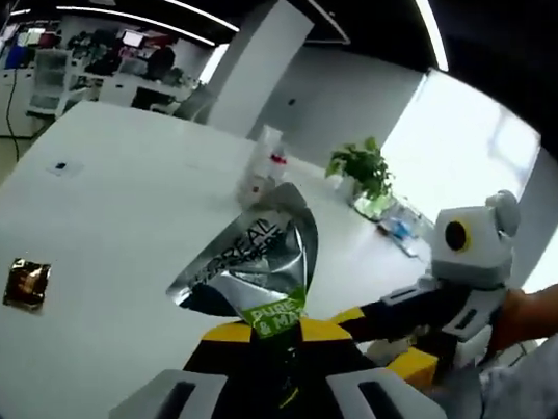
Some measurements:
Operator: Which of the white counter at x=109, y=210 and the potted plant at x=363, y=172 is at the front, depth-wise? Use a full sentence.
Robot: Of the two, the white counter at x=109, y=210 and the potted plant at x=363, y=172, the one nearest the camera is the white counter.
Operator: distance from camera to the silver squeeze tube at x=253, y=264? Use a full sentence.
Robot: Relative to the camera, the silver squeeze tube at x=253, y=264 sits at a depth of 0.11 metres.
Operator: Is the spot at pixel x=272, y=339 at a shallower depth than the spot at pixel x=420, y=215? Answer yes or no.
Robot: Yes
